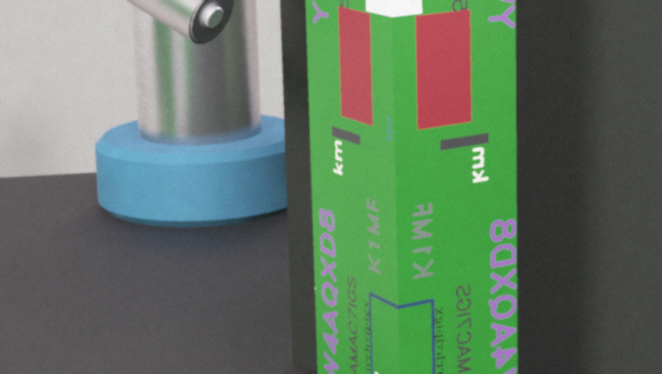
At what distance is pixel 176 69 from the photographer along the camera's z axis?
2.857 ft

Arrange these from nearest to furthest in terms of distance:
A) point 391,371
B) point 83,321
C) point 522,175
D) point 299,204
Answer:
point 391,371 < point 522,175 < point 299,204 < point 83,321

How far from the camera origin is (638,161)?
551mm

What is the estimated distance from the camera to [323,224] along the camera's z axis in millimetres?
528

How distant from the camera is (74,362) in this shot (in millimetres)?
688

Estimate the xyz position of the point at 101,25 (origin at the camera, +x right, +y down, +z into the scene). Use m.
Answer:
(-0.466, -0.330, 3.802)

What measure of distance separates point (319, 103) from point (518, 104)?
0.282 feet

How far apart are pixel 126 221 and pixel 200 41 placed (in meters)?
0.364

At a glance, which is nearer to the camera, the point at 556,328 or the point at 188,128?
the point at 556,328

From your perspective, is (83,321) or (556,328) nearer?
(556,328)

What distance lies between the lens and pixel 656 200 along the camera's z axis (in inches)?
21.63

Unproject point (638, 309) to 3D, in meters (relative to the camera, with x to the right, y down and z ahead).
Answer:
(0.092, 0.037, 0.562)

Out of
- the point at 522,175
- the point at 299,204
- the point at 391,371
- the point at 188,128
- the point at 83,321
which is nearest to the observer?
the point at 391,371

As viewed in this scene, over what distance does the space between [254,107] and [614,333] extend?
0.354 m

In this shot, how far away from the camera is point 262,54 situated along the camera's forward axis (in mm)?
3657

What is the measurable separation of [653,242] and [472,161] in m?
0.081

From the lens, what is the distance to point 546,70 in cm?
56.9

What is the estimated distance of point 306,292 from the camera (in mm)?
667

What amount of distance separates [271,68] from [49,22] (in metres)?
0.517

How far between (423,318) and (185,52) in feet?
1.277

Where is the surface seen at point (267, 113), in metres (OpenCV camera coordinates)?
(-0.125, -0.145, 3.682)

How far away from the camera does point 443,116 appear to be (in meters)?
0.493
